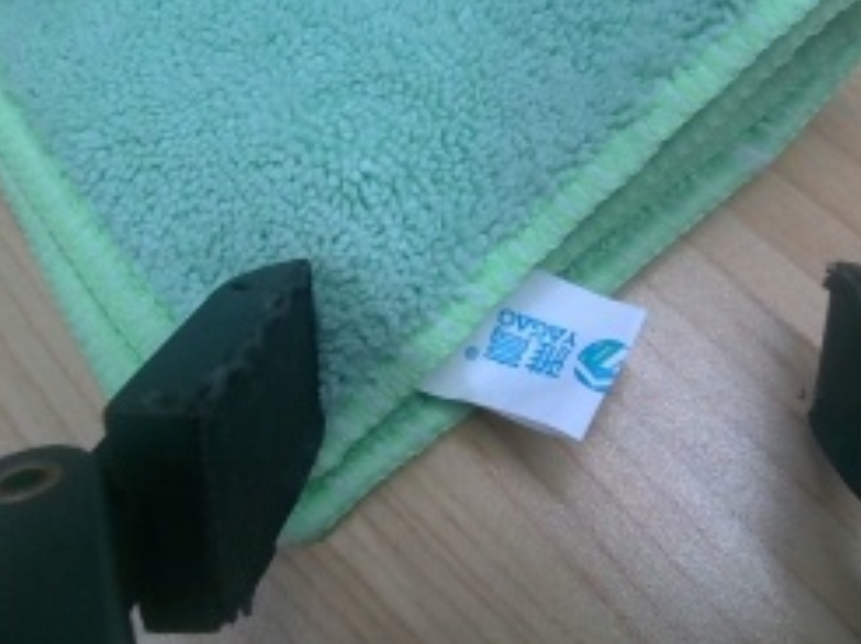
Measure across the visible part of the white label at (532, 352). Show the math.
True size: about 1.7 cm
Edge pixels: (509, 415), (560, 277)
Size in the image = sqrt((560 - 509)^2 + (415 - 277)^2) = 147 px
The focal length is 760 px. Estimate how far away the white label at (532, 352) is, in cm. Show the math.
Distance from the camera = focal length * true size / size in the image = 760 * 1.7 / 147 = 8.8 cm
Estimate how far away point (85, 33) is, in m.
0.12
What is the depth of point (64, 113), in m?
0.11
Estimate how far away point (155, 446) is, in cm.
6.2
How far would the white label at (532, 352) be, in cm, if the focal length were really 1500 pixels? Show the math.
Distance from the camera = focal length * true size / size in the image = 1500 * 1.7 / 147 = 17.3 cm
